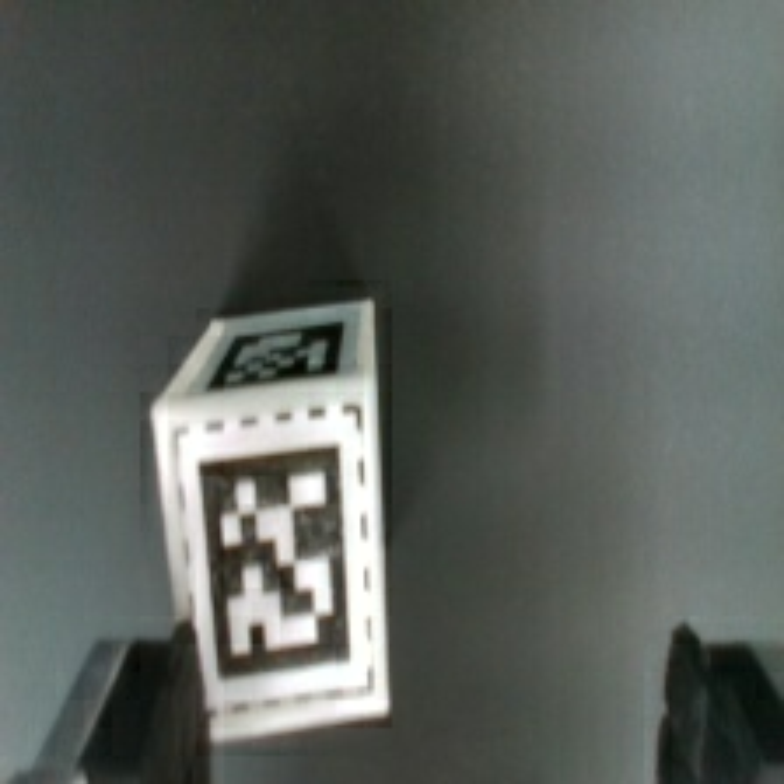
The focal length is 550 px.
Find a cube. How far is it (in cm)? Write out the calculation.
Position in the image: (267, 432)
Endpoints: (164, 529), (381, 516)
Size in pixels = sqrt((381 - 164)^2 + (529 - 516)^2) = 217 px
Real size: about 3.0 cm
Distance = focal length * real size / size in pixels = 550 * 3.0 / 217 = 7.6 cm
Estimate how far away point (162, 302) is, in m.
0.104
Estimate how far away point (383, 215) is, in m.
0.104
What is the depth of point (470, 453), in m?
0.112
